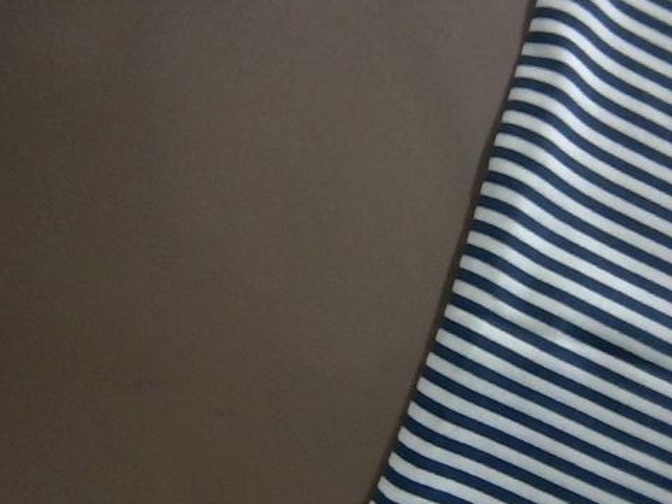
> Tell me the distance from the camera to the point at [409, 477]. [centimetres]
15.9 cm
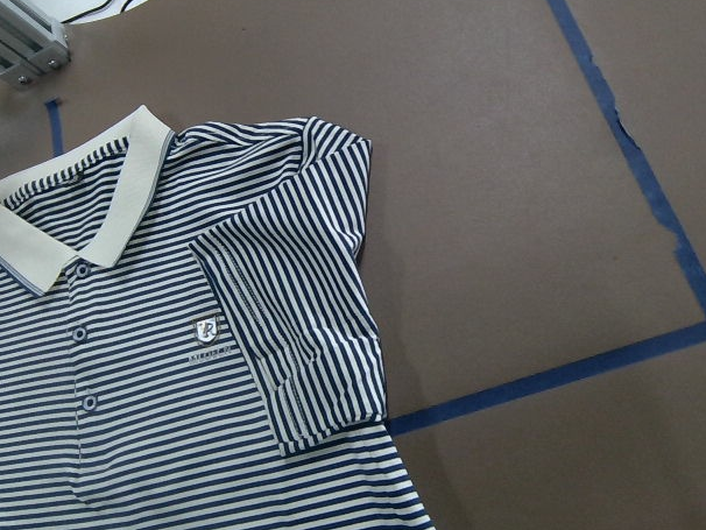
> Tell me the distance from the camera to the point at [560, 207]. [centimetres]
31.7 cm
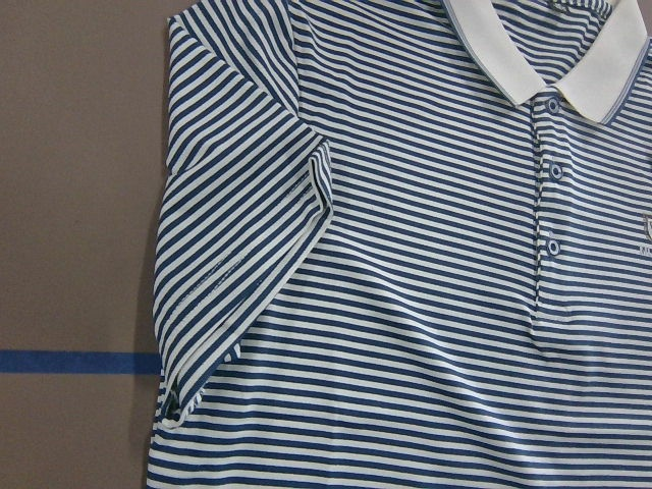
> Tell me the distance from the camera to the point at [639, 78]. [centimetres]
36.6 cm
